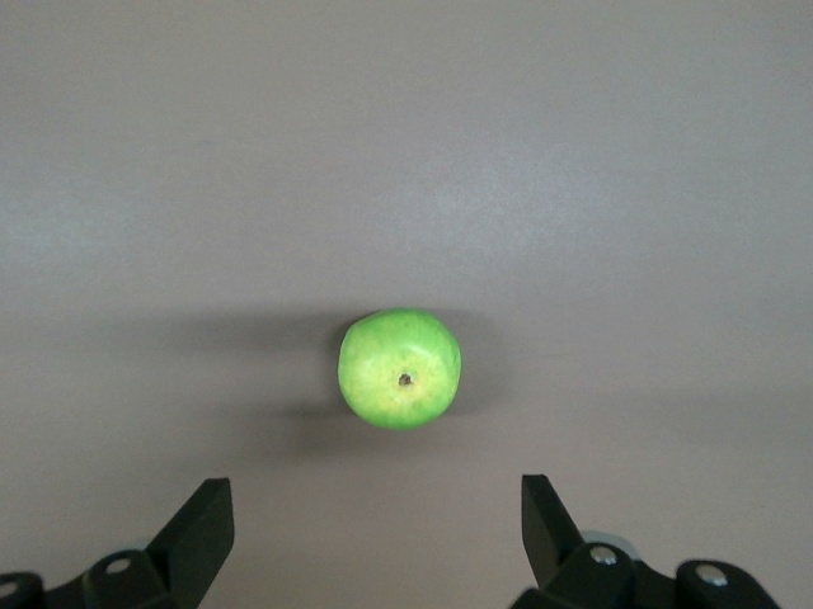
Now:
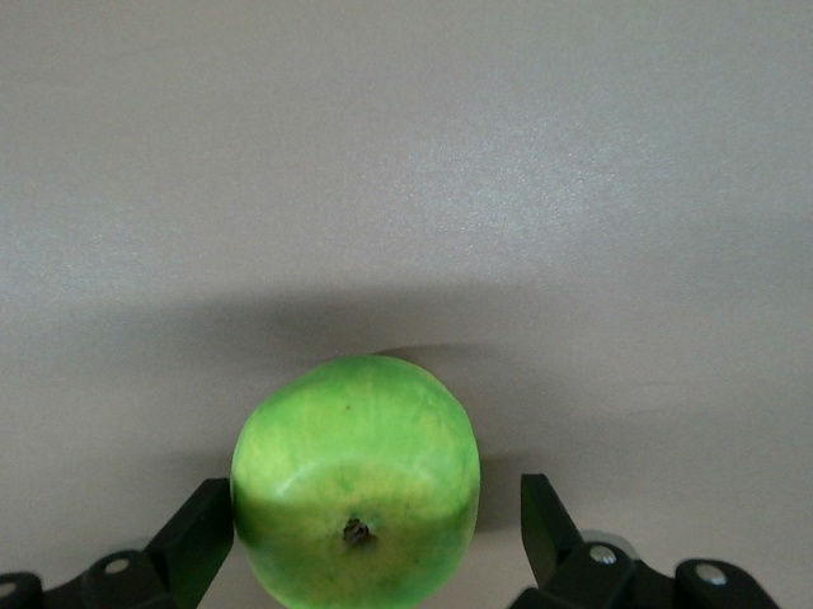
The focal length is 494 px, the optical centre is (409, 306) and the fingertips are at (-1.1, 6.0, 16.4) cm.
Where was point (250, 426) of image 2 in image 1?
[355, 332]
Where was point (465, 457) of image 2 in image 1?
[455, 355]
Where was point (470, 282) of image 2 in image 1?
[463, 276]
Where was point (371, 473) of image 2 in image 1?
[415, 352]
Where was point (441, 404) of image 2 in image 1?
[446, 330]
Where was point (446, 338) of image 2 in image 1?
[449, 303]
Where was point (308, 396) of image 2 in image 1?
[385, 318]
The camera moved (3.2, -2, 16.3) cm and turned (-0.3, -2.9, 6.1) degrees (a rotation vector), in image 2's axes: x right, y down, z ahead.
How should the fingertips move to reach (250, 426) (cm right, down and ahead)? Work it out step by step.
Same point in image 1: (355, 332)
Lens distortion: small
Without the rotation = (355, 332) rotated by (0.3, 2.9, -6.1) degrees = (383, 334)
Shift in x = 383 - 250 = 133 px
Pixels from centre = 383 - 409 = -26 px
Depth = (focal length · move right - pixels from centre · move ahead) / shift = (494 · 3.2 - (-26) · 16.3) / 133 = (1580.8 - (-423.8)) / 133 = 2004.6 / 133 = 15.1 cm
Right of the camera = (x - centre x) · depth / focal length = (250 - 409) · 15.1 / 494 = -4.9 cm
Down from the camera = (y - centre y) · depth / focal length = (426 - 306) · 15.1 / 494 = 3.7 cm
Offset = (right, down, depth) - fingertips = (-4.9, 3.7, 15.1) - (-1.1, 6.0, 16.4) = (-3.8, -2.3, -1.3) cm
If I closed now, would that point be between the fingertips? no
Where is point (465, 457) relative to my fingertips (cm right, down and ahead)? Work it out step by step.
Same point in image 1: (455, 355)
Lens distortion: small
Without the rotation = (455, 355) rotated by (0.3, 2.9, -6.1) degrees = (485, 346)
Shift in y = 346 - 457 = -111 px
Pixels from centre = 346 - 306 = 40 px
Depth = (focal length · move down - pixels from centre · move ahead) / shift = (494 · (-2) - 40 · 16.3) / (-111) = (-988 - 652) / (-111) = -1640 / (-111) = 14.8 cm
Right of the camera = (x - centre x) · depth / focal length = (465 - 409) · 14.8 / 494 = 1.7 cm
Down from the camera = (y - centre y) · depth / focal length = (457 - 306) · 14.8 / 494 = 4.5 cm
Offset = (right, down, depth) - fingertips = (1.7, 4.5, 14.8) - (-1.1, 6.0, 16.4) = (2.8, -1.5, -1.6) cm
If I closed now, would that point be between the fingertips? maybe
